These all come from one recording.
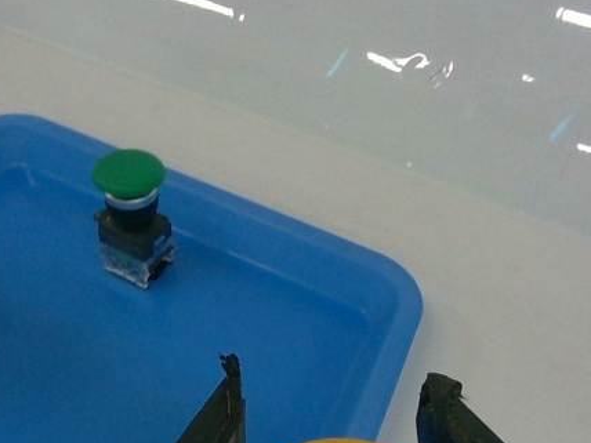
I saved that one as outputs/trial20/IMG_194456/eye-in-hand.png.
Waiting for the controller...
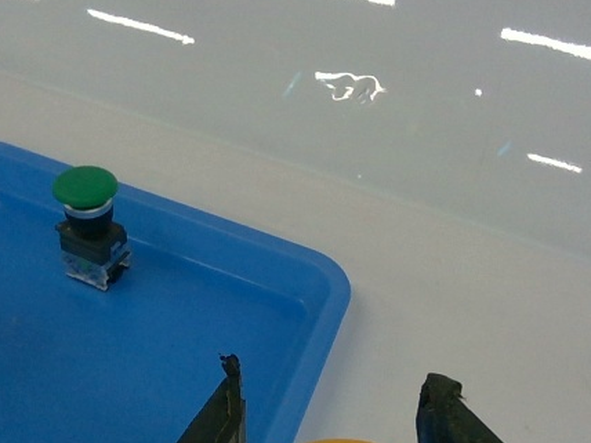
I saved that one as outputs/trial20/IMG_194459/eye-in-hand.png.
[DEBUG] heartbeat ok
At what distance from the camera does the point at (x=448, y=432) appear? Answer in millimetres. 79
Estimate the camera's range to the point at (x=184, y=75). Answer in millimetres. 542
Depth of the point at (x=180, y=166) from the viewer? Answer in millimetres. 500
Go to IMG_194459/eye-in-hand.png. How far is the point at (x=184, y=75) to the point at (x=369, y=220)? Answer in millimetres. 229
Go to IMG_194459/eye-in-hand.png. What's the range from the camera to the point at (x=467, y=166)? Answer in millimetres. 493
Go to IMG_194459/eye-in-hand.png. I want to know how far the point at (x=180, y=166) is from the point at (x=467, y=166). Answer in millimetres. 254
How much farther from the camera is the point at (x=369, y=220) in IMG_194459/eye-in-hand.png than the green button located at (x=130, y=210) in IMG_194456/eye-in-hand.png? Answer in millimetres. 186
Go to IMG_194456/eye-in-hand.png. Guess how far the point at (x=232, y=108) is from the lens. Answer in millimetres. 507
